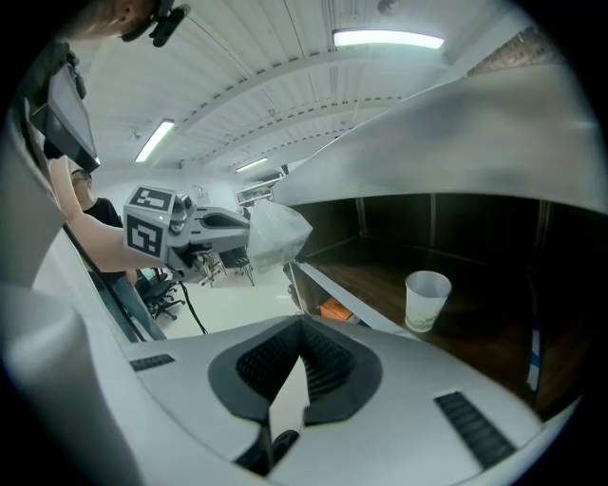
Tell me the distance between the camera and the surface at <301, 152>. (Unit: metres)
The surface at <301, 152> sits about 3.54m away.
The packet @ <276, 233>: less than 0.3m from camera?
yep
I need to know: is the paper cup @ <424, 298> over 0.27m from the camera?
nope
